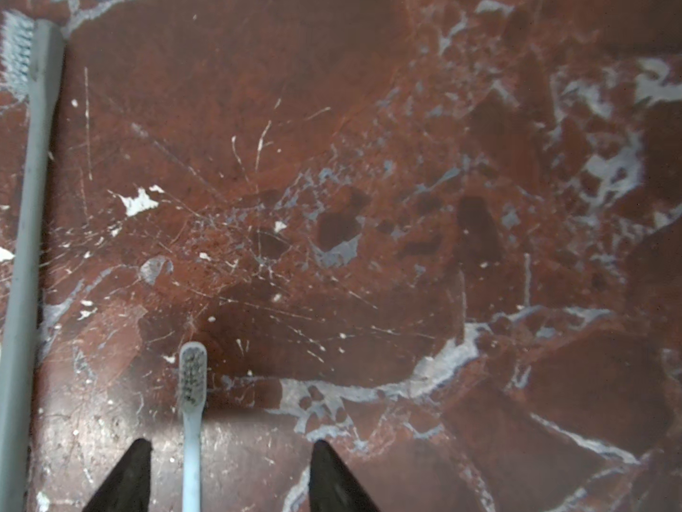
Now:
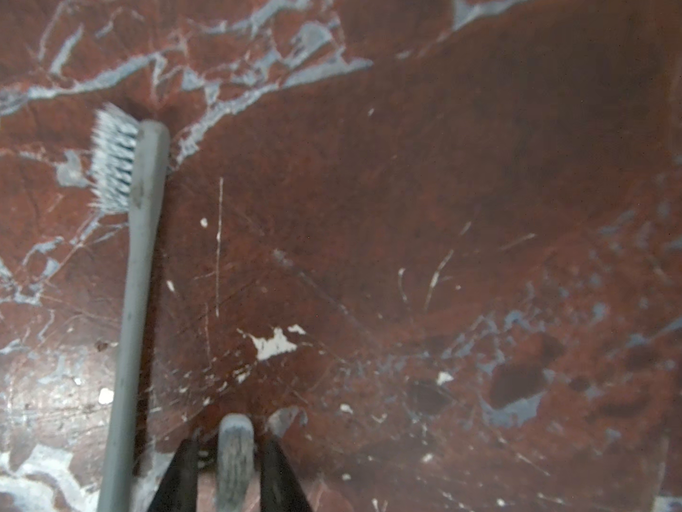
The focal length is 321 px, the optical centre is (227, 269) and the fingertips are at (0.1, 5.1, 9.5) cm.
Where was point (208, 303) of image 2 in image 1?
[82, 169]
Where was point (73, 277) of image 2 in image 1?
out of view
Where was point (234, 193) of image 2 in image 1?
[96, 80]
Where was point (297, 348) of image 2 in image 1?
[158, 204]
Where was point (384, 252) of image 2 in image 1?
[218, 124]
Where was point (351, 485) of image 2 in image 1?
[217, 326]
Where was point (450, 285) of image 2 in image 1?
[273, 149]
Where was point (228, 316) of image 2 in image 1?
[100, 179]
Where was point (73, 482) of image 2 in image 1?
out of view
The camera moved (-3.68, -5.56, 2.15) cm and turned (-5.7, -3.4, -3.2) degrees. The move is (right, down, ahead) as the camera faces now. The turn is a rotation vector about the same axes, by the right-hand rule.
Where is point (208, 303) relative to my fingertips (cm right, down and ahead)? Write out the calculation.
Match in image 1: (82, 169)
Lens distortion: small
With the camera's turn undone = (82, 169) rotated by (5.7, 3.4, 3.2) degrees = (106, 128)
Parallax in y = 128 − 303 = -175 px
Pixels from centre = 128 − 269 = -141 px
Depth = (focal length × move down − pixels from centre × move ahead) / parallax = (321 × (-5.56) − (-141) × 2.15) / (-175) = (-1784.76 − (-303.15)) / (-175) = -1481.61 / (-175) = 8.5 cm
Right of the camera = (x − centre x) × depth / focal length = (208 − 227) × 8.5 / 321 = -0.5 cm
Down from the camera = (y − centre y) × depth / focal length = (303 − 269) × 8.5 / 321 = 0.9 cm
Offset = (right, down, depth) − fingertips = (-0.5, 0.9, 8.5) − (0.1, 5.1, 9.5) = (-0.6, -4.2, -1.0) cm
Would the fingertips close on that exact spot? no
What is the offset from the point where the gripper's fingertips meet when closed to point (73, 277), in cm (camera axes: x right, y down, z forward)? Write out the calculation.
Match in image 1: out of view, so can't triangulate
Depth ≈ 8.8 cm
Right of the camera = (x − centre x) × depth / focal length = (73 − 227) × 8.8 / 321 = -4.2 cm
Down from the camera = (y − centre y) × depth / focal length = (277 − 269) × 8.8 / 321 = 0.2 cm
Offset = (right, down, depth) − fingertips = (-4.2, 0.2, 8.8) − (0.1, 5.1, 9.5) = (-4.3, -4.9, -0.7) cm
Would the fingertips close on that exact spot? no
